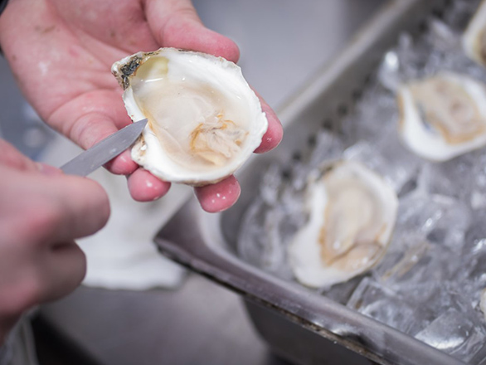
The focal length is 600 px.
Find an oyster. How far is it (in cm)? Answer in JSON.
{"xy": [190, 114], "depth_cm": 32.8}
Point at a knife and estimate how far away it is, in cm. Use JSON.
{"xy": [104, 150], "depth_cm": 28.5}
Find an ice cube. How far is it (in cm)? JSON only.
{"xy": [455, 334], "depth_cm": 29.6}
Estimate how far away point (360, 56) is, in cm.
42.4
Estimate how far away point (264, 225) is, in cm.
38.7
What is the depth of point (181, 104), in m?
0.329
